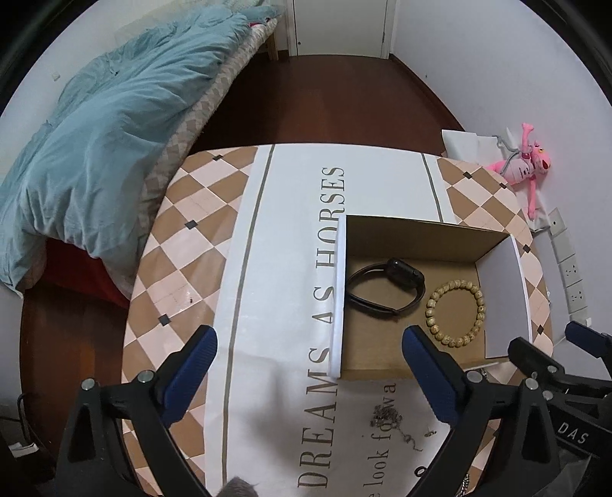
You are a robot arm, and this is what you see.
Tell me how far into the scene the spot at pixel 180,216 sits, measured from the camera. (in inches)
10.7 inches
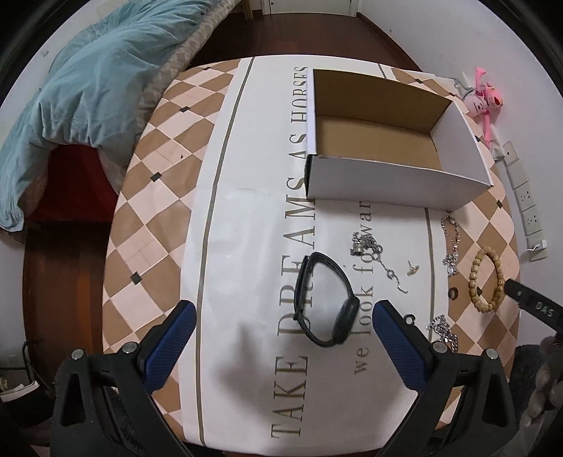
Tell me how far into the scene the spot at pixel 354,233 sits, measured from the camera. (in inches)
7.6 inches
